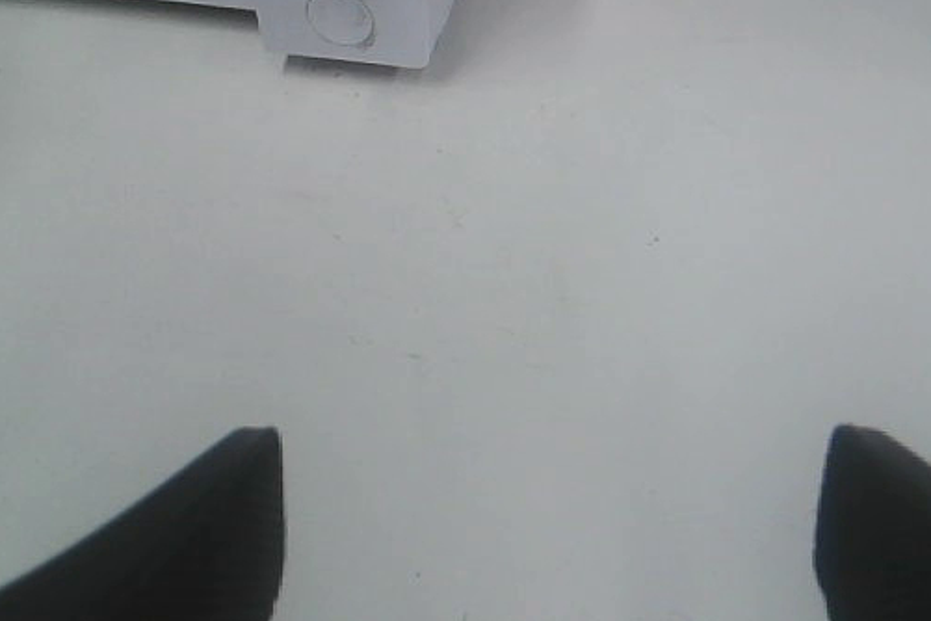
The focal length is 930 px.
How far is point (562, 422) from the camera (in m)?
0.399
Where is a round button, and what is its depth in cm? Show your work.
Position in the image: (339, 17)
Opposite edges: (307, 17), (372, 17)
Size in pixels = 372 - 307 = 65 px
Actual size ~ 3.5 cm
Distance from the camera = focal length * actual size / size in pixels = 930 * 3.5 / 65 = 50.1 cm
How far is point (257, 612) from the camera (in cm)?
10.9
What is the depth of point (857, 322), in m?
0.443
